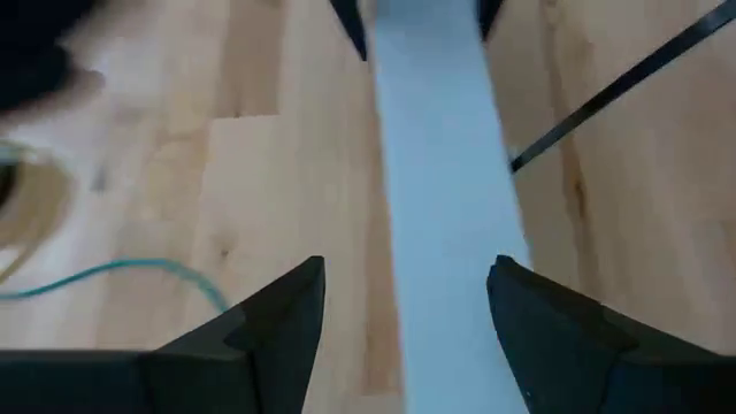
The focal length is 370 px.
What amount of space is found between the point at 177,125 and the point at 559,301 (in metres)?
0.255

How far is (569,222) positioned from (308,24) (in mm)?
216

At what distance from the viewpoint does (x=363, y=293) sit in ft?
0.655

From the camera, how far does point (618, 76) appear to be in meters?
0.223

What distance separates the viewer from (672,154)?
20.4 centimetres

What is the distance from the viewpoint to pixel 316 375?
0.189 metres

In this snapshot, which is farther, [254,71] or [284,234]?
[254,71]

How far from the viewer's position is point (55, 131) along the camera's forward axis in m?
0.263

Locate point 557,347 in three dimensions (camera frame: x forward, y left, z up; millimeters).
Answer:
(71, -36, -27)

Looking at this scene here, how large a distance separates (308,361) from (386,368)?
11.0cm

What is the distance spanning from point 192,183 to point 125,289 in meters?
0.073

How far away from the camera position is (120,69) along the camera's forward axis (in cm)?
27.4

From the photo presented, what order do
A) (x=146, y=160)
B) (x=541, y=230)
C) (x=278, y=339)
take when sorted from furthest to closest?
1. (x=146, y=160)
2. (x=541, y=230)
3. (x=278, y=339)

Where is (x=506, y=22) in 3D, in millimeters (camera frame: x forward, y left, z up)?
(245, -90, 124)

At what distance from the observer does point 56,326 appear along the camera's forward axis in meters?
0.216

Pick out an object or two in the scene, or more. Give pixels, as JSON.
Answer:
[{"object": "thin black strip", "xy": [622, 79]}, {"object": "thin teal wire", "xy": [116, 265]}]

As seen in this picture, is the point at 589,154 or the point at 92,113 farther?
the point at 92,113

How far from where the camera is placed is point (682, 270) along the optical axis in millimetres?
185
